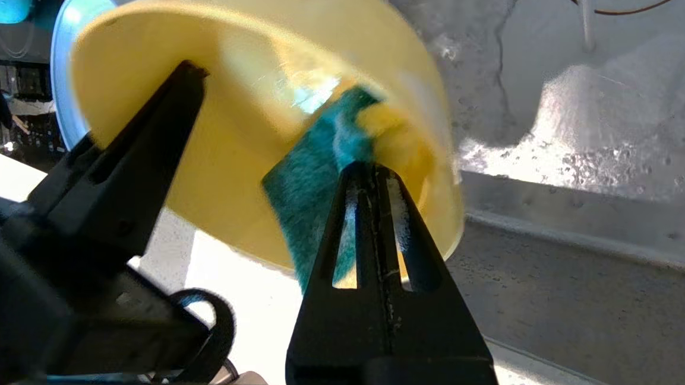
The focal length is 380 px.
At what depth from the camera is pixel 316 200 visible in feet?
0.472

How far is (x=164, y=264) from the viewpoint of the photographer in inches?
15.24

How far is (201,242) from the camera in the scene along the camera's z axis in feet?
1.141

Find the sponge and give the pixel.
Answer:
(314, 183)

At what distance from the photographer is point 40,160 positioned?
0.529m

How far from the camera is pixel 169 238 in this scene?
37.5 cm

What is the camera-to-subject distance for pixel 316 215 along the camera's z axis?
143 millimetres

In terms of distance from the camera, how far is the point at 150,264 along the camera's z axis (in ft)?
1.334
